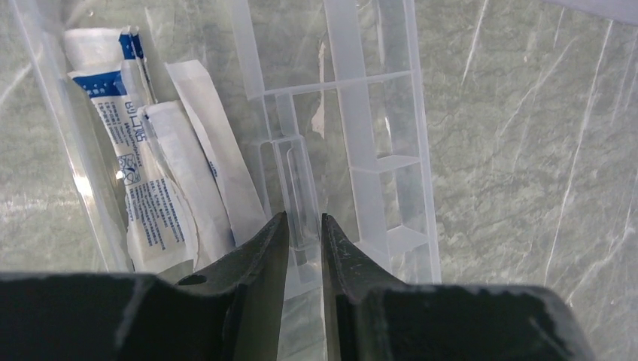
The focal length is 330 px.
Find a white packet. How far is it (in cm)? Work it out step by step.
Pixel: (189, 74)
Edges: (205, 154), (236, 142)
Apparent size = sqrt((236 - 205)^2 + (154 - 142)^2) = 33 px
Real size ≈ 1.4 cm
Distance = focal length * real size / apparent size = 330 * 1.4 / 33 = 14.0 cm
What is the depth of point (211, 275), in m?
0.078
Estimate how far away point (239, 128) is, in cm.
15.4
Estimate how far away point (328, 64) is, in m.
0.169
